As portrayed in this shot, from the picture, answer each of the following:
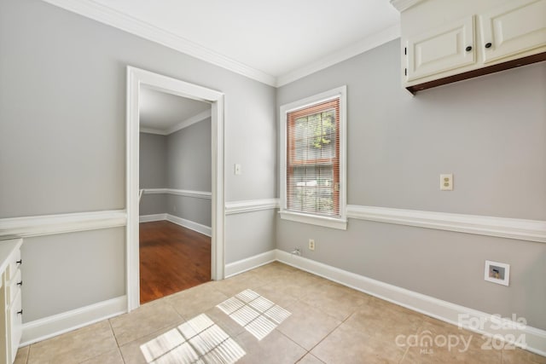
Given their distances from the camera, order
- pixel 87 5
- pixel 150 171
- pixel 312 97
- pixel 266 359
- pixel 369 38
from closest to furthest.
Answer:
pixel 266 359, pixel 87 5, pixel 369 38, pixel 312 97, pixel 150 171

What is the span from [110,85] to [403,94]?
2.54 metres

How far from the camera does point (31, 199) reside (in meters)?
1.66

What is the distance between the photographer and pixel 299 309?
2.07m

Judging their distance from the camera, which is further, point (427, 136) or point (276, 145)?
point (276, 145)

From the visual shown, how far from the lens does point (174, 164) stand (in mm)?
6211

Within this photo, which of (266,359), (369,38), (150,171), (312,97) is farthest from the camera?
(150,171)

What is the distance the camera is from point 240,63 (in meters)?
2.82

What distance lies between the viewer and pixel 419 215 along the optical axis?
201 centimetres

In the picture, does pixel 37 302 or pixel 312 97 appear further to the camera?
pixel 312 97

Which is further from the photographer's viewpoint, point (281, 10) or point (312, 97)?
point (312, 97)

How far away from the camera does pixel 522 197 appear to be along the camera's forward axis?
159 centimetres

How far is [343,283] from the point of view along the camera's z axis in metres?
2.53

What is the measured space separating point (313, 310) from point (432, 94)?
2100 millimetres

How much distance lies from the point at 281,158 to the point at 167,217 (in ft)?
15.5

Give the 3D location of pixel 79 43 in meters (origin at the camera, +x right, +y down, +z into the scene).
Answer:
(-1.51, -1.08, 1.83)

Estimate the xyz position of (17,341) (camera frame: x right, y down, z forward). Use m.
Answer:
(-1.64, 1.03, 1.50)

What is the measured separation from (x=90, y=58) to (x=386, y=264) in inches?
123

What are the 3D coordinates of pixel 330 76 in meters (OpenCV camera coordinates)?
(0.66, -1.21, 2.66)

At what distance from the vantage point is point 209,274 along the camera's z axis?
9.43 feet

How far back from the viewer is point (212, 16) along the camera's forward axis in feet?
6.58

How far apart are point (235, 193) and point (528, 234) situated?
253cm

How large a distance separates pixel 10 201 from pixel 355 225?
2.81 metres
